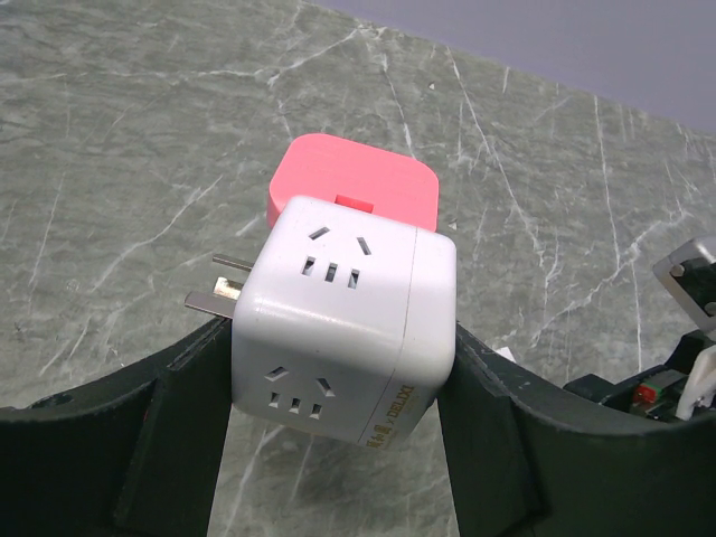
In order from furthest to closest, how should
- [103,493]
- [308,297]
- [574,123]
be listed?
1. [574,123]
2. [308,297]
3. [103,493]

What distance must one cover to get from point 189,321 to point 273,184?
162 millimetres

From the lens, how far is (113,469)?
69 millimetres

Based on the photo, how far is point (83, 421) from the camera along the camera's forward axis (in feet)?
0.204

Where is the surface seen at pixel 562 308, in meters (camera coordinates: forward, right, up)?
(0.404, 0.191, -0.034)

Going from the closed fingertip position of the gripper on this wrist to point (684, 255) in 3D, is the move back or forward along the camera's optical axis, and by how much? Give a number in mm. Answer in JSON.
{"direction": "forward", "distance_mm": 32}

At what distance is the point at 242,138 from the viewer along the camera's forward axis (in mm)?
377

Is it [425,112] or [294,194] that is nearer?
[294,194]

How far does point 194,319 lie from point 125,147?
153 mm

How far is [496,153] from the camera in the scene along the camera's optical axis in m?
0.483

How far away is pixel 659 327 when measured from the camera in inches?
17.13

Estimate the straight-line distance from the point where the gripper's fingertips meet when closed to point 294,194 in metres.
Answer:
0.051

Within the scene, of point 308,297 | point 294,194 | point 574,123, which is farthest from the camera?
point 574,123

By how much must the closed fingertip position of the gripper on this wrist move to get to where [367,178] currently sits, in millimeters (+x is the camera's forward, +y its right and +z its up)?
(25, 10, 55)

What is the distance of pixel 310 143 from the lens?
183 millimetres

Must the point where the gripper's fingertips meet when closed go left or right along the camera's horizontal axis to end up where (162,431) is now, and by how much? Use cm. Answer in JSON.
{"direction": "left", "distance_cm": 3.3}

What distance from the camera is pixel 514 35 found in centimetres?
55.6

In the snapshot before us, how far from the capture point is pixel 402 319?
0.111 meters

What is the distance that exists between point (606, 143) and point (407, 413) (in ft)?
1.940

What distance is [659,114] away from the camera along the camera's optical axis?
26.25 inches

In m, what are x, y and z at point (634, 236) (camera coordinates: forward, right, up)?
(0.496, 0.318, 0.040)

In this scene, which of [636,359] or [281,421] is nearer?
[281,421]

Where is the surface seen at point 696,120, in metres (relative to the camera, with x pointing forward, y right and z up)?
(0.680, 0.533, 0.237)

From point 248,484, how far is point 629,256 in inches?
17.54

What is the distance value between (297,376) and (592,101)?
0.669 metres

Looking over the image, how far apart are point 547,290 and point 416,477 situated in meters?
0.219

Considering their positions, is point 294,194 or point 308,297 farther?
point 294,194
